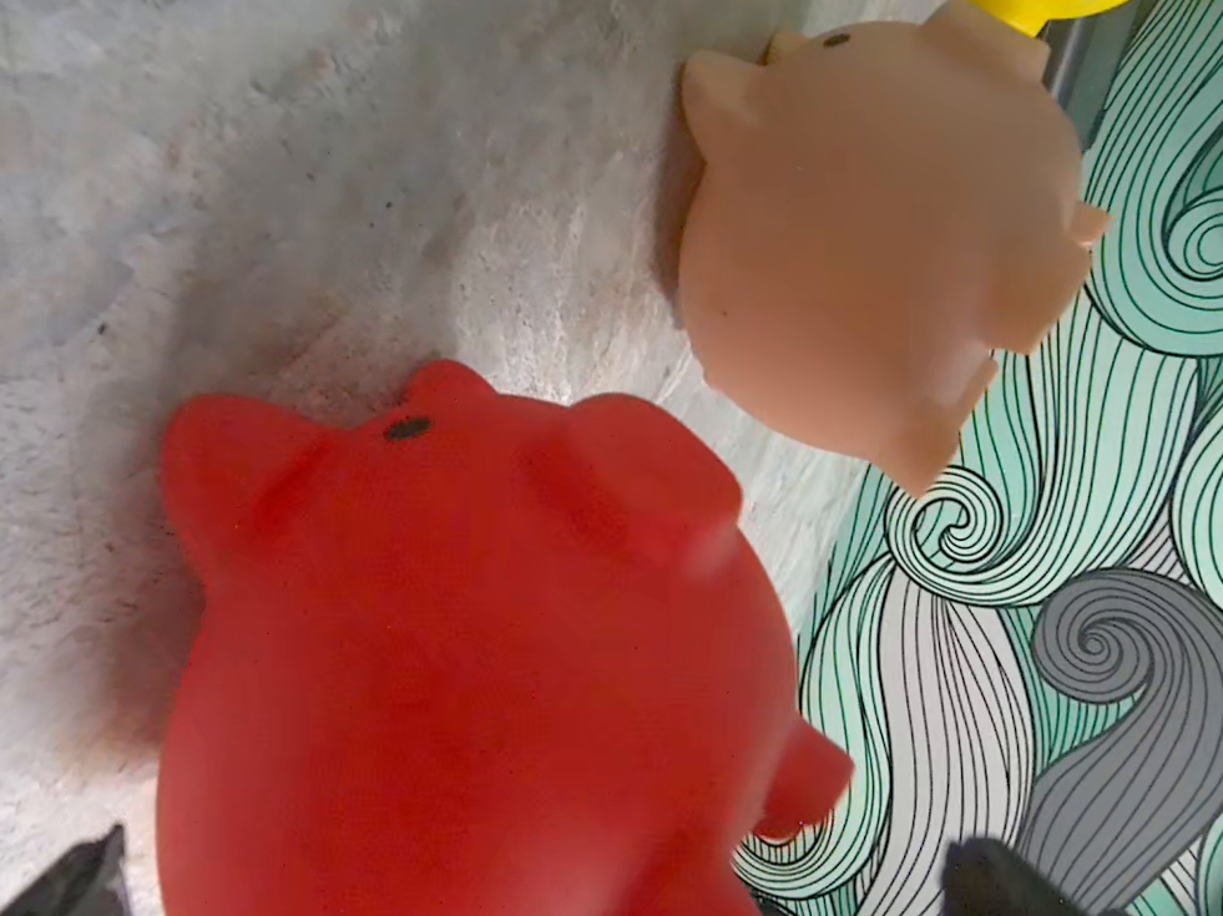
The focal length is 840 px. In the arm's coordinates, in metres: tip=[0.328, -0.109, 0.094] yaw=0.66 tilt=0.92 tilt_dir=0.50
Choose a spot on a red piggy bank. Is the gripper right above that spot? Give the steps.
Red piggy bank: pixel (488, 735)
Going straight down, the gripper lands at: (380, 745)
Error right in the picture ≈ 0.009 m
Error up in the picture ≈ 0.002 m
Picture right, in the arm's axes = (cos(yaw), sin(yaw)) = (cos(0.66), sin(0.66)) = (0.790, 0.613)
Picture up, in the arm's axes = (-sin(yaw), cos(yaw)) = (-0.613, 0.790)
Move = error right · picture right + error up · picture up = 0.009 · (0.790, 0.613) + 0.002 · (-0.613, 0.790) = (0.006, 0.007) m
Goal = tip + move = (0.328, -0.109) + (0.006, 0.007) = (0.334, -0.102) m
Distance to move = √(0.006² + 0.007²) = 0.009 m
Lined up (within 0.02 m)? 0.009 < 0.02, so yes
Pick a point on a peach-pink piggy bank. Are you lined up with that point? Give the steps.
Peach-pink piggy bank: pixel (894, 232)
Going straight down, the gripper lands at: (380, 745)
Error right in the picture ≈ 0.169 m
Error up in the picture ≈ 0.009 m
Picture right, in the arm's axes = (cos(yaw), sin(yaw)) = (cos(0.66), sin(0.66)) = (0.790, 0.613)
Picture up, in the arm's axes = (-sin(yaw), cos(yaw)) = (-0.613, 0.790)
Move = error right · picture right + error up · picture up = 0.169 · (0.790, 0.613) + 0.009 · (-0.613, 0.790) = (0.128, 0.111) m
Goal = tip + move = (0.328, -0.109) + (0.128, 0.111) = (0.456, 0.002) m
Distance to move = √(0.128² + 0.111²) = 0.169 m
Lined up (within 0.02 m)? 0.169 ≥ 0.02, so no
